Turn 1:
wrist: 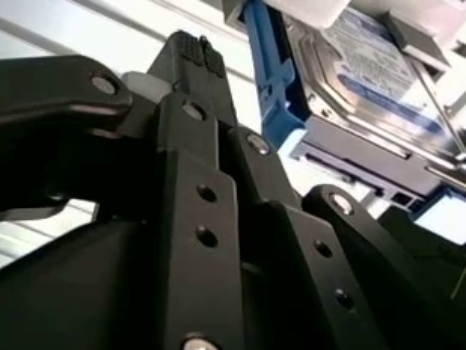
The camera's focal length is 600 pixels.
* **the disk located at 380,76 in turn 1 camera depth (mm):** 288
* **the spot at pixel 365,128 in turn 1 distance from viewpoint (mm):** 237
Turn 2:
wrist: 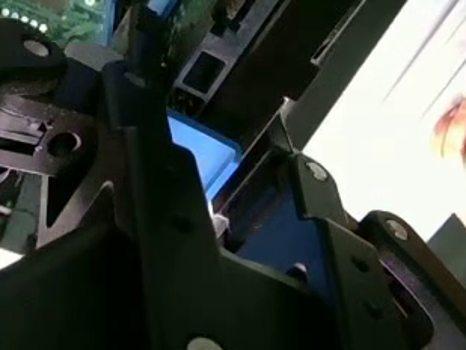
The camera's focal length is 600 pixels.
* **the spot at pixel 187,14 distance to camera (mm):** 140
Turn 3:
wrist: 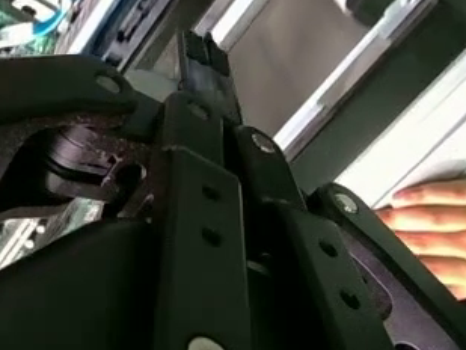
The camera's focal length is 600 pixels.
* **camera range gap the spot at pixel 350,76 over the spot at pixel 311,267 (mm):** 117
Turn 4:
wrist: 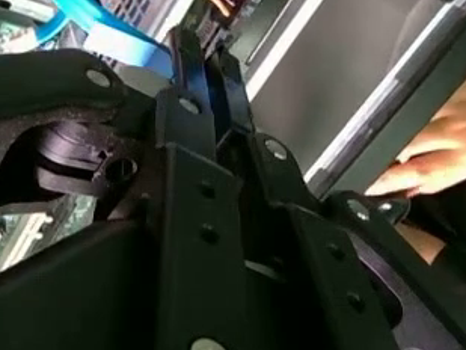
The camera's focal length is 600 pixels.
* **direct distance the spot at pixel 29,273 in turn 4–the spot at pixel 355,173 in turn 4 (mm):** 183
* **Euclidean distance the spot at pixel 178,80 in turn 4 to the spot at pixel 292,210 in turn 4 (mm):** 44
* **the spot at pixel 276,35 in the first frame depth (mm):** 276
